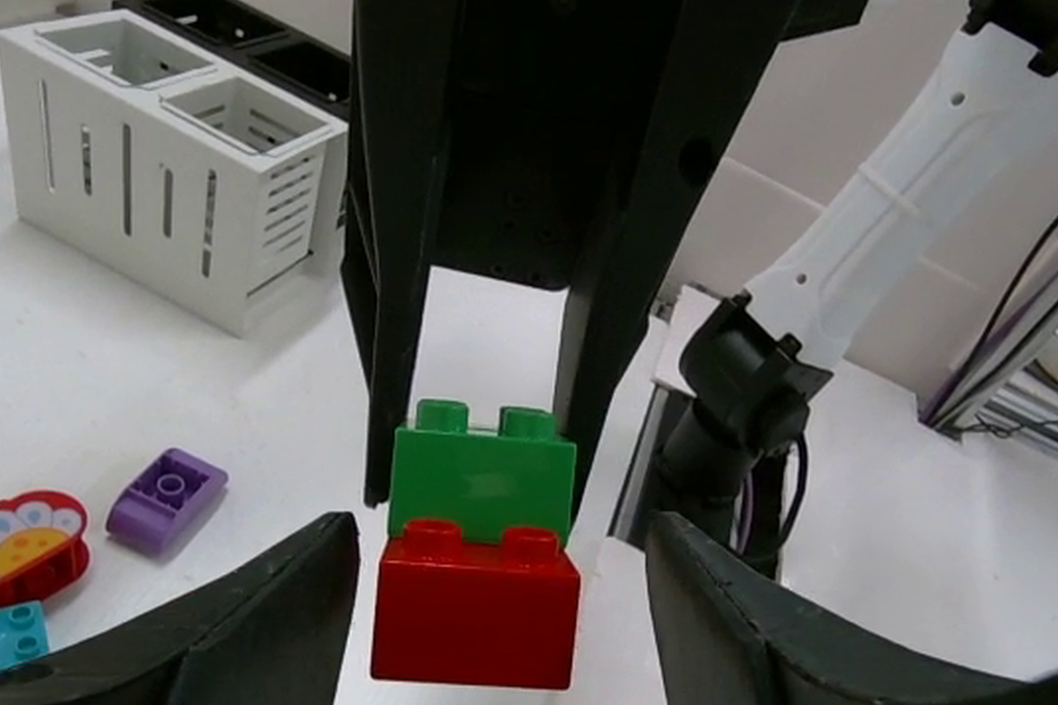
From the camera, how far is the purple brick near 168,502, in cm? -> about 41cm
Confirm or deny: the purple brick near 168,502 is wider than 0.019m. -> yes
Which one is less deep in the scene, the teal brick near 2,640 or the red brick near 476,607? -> the red brick
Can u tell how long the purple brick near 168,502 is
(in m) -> about 0.06m
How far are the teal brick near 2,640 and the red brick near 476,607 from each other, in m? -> about 0.30m
